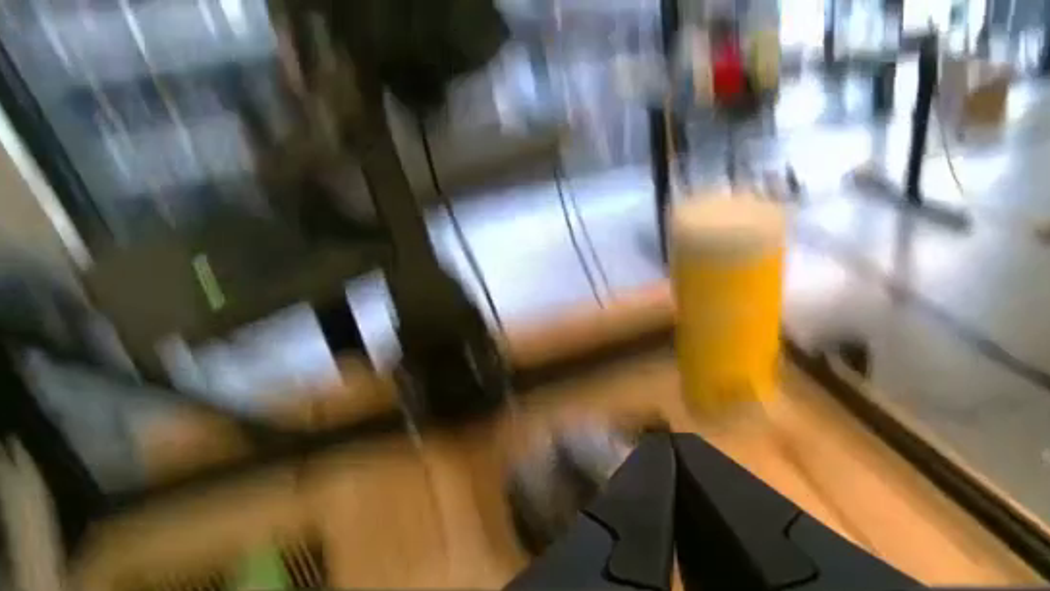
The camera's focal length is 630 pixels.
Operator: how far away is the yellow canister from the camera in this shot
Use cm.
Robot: 53.7 cm.
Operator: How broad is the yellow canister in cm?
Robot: 9.6 cm.
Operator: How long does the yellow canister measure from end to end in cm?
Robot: 20.4 cm.
